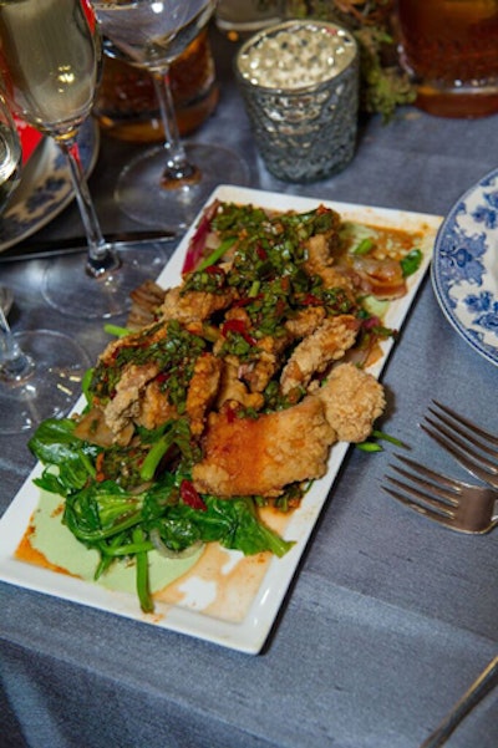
Along its longest axis, how long is the fried chicken piece at (264, 451)?
[a] 43 mm [b] 65 mm
b
How much length does the mercury glass votive holder at (301, 97) have?
[a] 27 mm [b] 90 mm [c] 50 mm [d] 163 mm
b
I'm curious how wide the wine glass stem at (89, 215) is. (Unit: mm) No need to be exact.
8 mm
